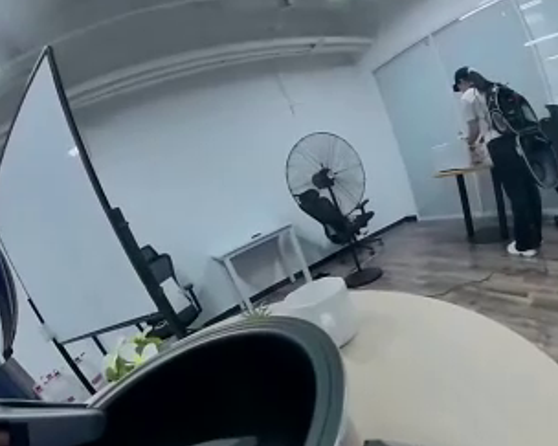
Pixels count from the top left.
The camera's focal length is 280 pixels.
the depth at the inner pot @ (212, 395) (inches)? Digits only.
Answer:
6.1
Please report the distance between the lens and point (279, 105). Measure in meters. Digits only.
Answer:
3.669
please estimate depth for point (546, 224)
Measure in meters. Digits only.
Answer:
2.060
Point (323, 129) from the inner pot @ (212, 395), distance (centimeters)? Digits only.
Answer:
395.9
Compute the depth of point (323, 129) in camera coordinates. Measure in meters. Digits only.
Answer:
3.809
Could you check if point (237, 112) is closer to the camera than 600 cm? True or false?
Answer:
True
